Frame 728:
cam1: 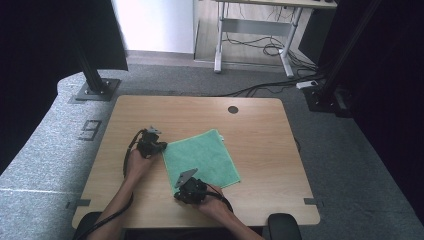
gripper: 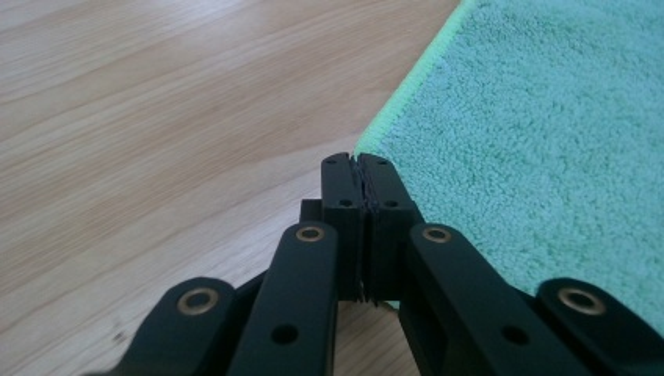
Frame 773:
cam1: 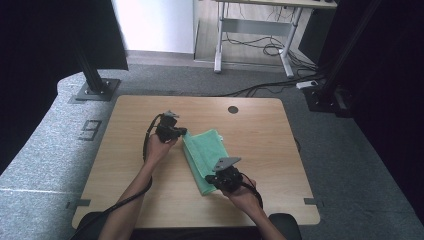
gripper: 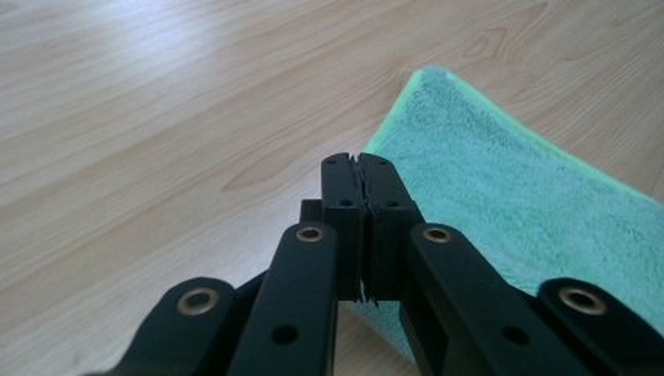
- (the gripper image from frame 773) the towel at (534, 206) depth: 7.5 inches.
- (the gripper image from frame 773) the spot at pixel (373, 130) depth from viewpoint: 7.9 inches.
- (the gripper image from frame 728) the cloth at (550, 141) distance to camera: 4.7 inches.
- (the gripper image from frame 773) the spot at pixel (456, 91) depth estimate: 8.4 inches.
